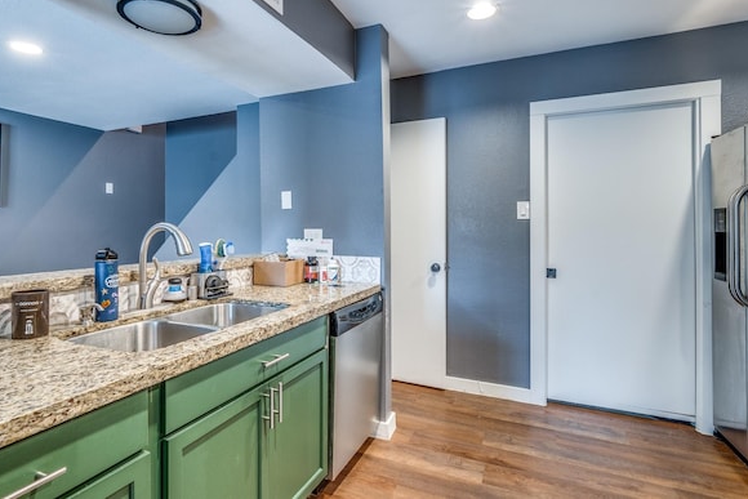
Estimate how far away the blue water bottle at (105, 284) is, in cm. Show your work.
Edge pixels: (106, 247), (107, 321)
Actual size ≈ 26.6 cm
Apparent size = √((107 - 106)² + (321 - 247)²) = 74 px
Focal length ≈ 410 px
Depth = focal length · actual size / apparent size = 410 · 26.6 / 74 = 147.4 cm
